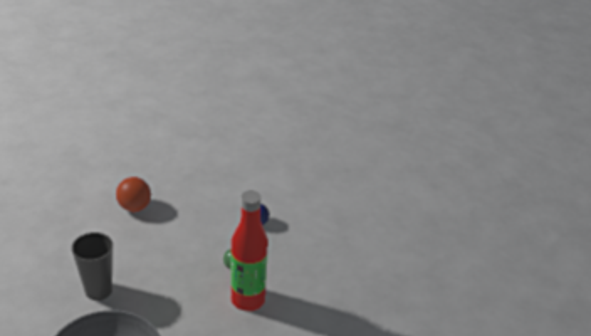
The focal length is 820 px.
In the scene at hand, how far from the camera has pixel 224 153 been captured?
66.92 inches

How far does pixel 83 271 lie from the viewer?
1.319 meters

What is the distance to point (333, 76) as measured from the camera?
76.86 inches

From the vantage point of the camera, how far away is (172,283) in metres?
1.412

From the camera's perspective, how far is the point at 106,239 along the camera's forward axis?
1345 mm

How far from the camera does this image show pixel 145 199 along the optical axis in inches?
59.64

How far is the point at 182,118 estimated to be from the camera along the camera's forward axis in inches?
70.34

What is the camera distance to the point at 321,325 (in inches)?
53.50
